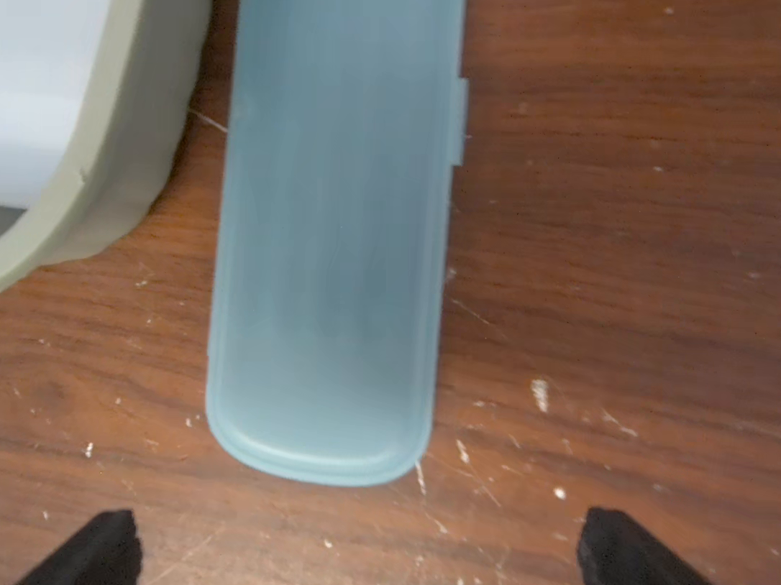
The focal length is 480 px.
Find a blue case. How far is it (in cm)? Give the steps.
Position in the image: (348, 100)
Edges: (228, 142), (458, 163)
Apparent size = √((458 - 228)² + (163 - 142)²) = 231 px
True size ≈ 7.4 cm
Depth = focal length × true size / apparent size = 480 × 7.4 / 231 = 15.4 cm
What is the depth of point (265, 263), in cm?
15.3
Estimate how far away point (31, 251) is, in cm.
11.7
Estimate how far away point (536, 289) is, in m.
0.16
